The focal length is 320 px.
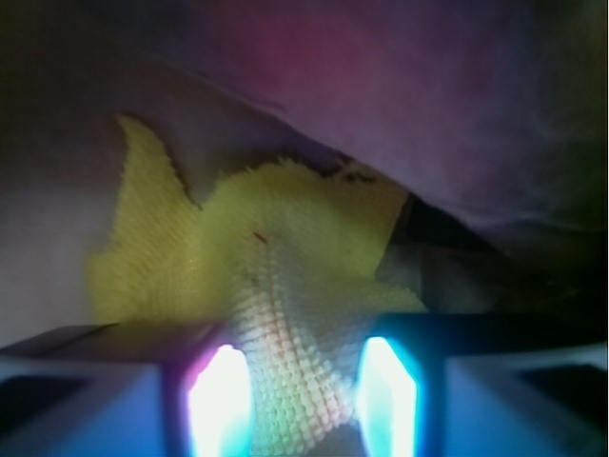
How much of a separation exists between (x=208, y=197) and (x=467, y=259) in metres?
0.078

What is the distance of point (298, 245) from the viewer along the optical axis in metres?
0.079

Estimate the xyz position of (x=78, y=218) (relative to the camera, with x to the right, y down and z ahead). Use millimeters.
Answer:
(-62, -4, 89)

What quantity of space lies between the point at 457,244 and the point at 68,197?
4.54 inches

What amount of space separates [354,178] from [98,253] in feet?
0.250

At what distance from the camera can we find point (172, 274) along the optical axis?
8.2 centimetres

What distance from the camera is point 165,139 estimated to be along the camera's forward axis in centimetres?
8.4

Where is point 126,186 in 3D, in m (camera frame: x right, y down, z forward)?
(-0.043, -0.012, 0.081)

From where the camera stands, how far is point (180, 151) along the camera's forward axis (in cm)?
8.6

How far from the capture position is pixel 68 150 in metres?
0.081

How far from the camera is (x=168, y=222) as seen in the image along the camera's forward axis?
0.279 feet

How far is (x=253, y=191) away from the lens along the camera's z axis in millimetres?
82

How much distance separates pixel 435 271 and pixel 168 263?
0.262 feet

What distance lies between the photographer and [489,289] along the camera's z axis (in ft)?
0.290

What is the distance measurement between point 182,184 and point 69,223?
0.116ft

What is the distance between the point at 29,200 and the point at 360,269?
9.7cm

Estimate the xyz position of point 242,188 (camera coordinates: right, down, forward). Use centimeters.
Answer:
(-1.2, -1.1, 8.2)

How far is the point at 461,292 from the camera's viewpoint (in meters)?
0.093
